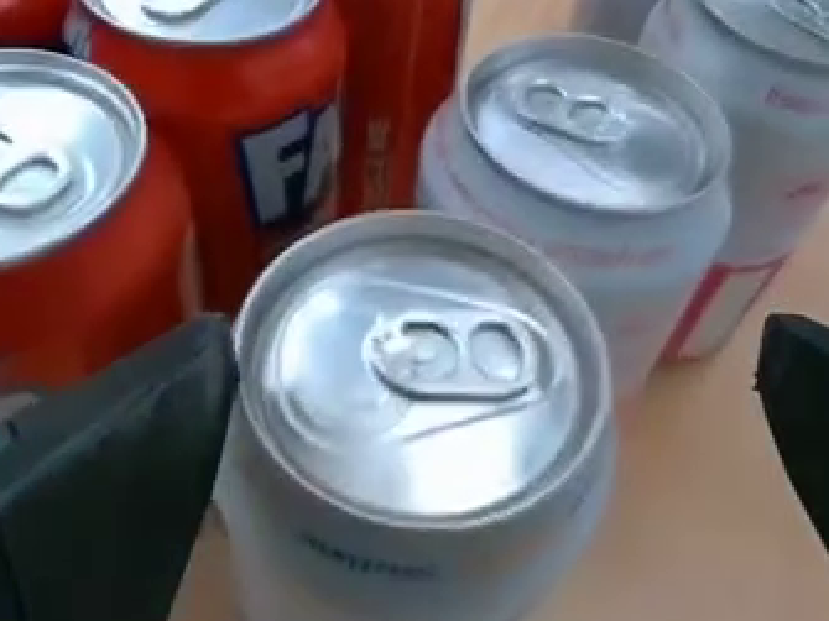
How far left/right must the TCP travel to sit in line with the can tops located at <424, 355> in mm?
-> Left: 10 mm
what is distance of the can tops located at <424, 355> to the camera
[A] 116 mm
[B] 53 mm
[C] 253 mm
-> [A]
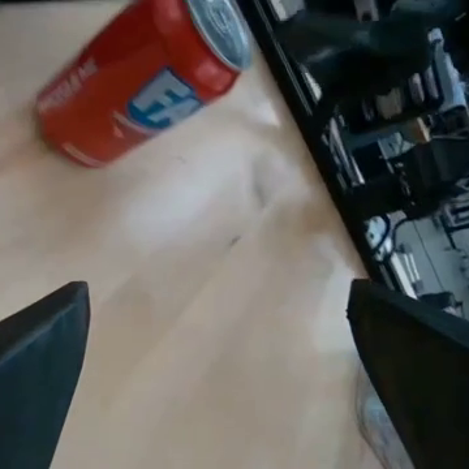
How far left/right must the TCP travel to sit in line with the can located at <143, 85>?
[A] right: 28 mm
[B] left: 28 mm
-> [B]
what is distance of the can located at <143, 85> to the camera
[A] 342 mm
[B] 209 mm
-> [B]
